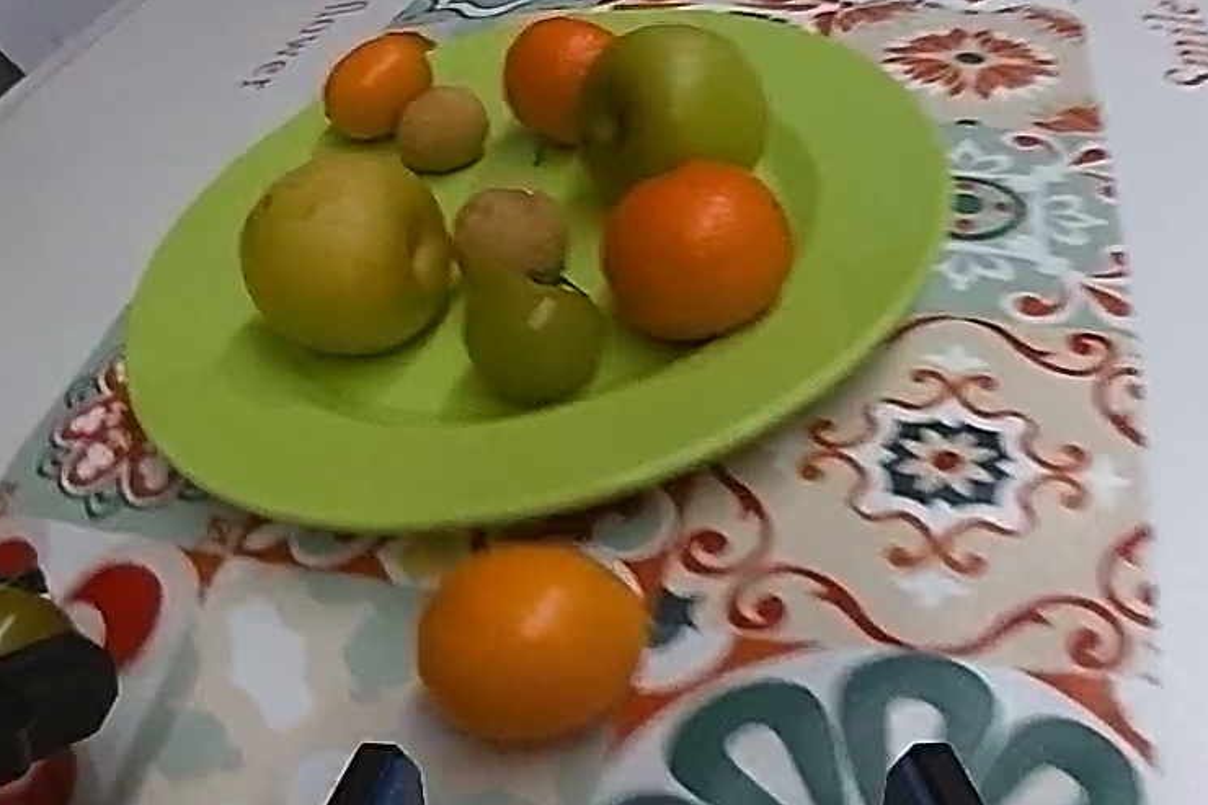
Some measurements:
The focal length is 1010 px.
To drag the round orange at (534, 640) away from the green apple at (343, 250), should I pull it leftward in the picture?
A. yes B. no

B

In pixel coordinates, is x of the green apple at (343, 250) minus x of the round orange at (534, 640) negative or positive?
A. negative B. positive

A

